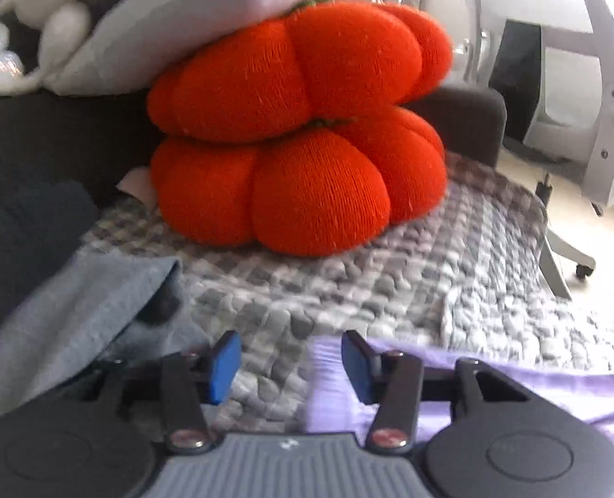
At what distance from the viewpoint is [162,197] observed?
1.096 ft

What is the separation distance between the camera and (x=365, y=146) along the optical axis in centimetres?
33.4

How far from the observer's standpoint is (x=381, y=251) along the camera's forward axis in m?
0.328

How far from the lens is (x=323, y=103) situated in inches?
11.12

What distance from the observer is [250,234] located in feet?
1.033

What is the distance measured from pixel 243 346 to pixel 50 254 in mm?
145

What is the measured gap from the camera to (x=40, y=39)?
0.935ft

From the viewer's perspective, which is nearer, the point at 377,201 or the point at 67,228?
the point at 67,228

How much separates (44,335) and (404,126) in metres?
0.401

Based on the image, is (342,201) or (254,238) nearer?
(342,201)

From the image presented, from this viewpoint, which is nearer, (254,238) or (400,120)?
(254,238)

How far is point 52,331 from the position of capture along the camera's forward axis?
0.316ft

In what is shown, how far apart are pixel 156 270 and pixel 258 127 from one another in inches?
8.38

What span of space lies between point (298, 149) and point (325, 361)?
7.65 inches

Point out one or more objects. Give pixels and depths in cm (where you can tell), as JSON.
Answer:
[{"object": "white pillow", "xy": [209, 11], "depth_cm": 22.1}, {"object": "grey checked quilt", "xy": [384, 282], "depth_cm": 29.5}, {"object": "purple garment", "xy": [585, 399]}, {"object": "grey garment", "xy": [75, 324], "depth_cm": 9.0}]

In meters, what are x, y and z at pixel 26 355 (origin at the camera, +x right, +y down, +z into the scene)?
(-0.101, 0.038, 0.089)

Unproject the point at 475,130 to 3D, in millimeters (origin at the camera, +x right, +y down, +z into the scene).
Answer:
(261, -183, 463)

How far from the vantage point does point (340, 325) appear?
22.9cm
